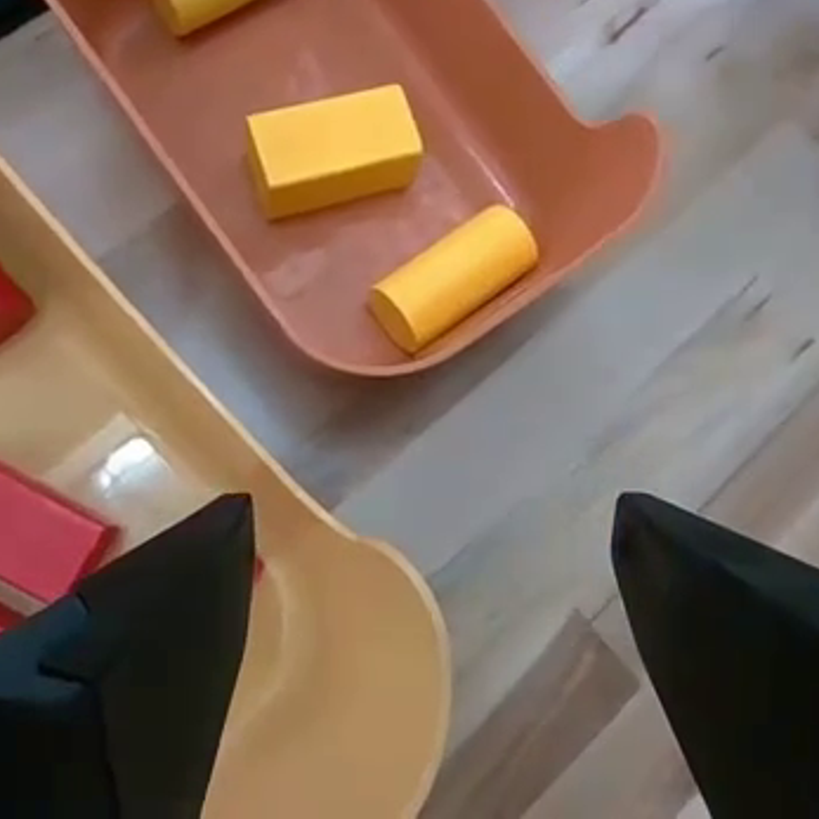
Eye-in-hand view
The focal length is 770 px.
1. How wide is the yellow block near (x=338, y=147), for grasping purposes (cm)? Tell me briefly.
It measures about 3.6 cm.
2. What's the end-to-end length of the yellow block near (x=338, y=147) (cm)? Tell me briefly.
Maybe 6.2 cm.
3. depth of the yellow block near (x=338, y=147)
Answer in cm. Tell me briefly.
Roughly 27.9 cm.
